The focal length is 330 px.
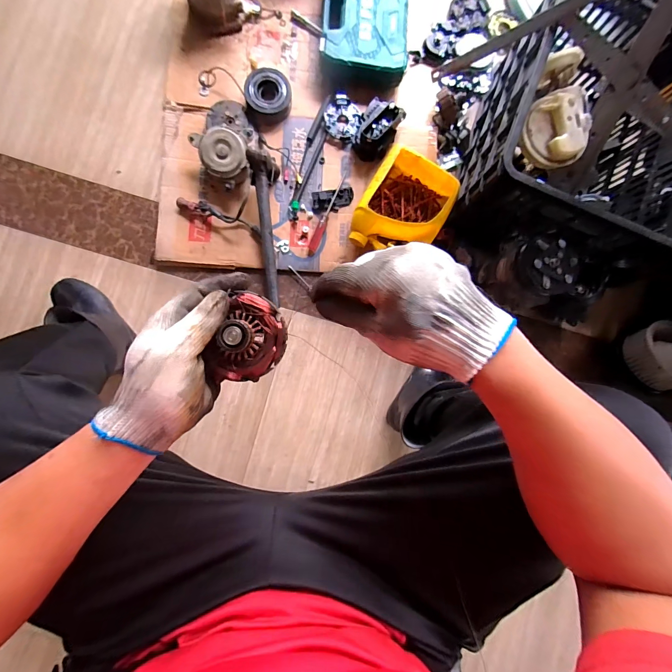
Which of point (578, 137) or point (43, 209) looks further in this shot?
point (43, 209)

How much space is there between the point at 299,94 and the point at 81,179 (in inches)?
21.51

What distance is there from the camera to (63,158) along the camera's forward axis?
0.760 meters

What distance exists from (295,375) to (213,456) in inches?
10.01

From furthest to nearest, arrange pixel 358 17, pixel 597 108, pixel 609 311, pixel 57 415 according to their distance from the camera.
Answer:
pixel 609 311 > pixel 358 17 > pixel 597 108 > pixel 57 415

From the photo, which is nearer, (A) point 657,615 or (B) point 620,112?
(A) point 657,615

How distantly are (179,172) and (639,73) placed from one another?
34.88 inches

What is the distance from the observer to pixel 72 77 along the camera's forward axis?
0.773m

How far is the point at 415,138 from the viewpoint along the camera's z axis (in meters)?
0.791

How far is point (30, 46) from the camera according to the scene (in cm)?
77.9

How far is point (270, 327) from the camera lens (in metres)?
0.281

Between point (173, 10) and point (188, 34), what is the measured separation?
10.0cm

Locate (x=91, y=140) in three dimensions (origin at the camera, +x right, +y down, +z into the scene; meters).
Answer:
(-0.571, -0.456, 0.764)

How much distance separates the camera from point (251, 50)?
0.795 meters

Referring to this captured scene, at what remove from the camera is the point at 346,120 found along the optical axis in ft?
2.553

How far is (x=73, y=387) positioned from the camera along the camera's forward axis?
358mm

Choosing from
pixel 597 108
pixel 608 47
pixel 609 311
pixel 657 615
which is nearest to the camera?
pixel 657 615

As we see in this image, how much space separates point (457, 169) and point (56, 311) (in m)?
0.910

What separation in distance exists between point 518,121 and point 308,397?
0.651m

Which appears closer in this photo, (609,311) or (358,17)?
(358,17)

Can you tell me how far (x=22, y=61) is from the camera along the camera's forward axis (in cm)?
77.6

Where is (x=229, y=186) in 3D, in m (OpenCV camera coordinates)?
(-0.235, -0.328, 0.719)

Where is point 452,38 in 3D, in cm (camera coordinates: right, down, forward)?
(28.6, -73.0, 80.5)
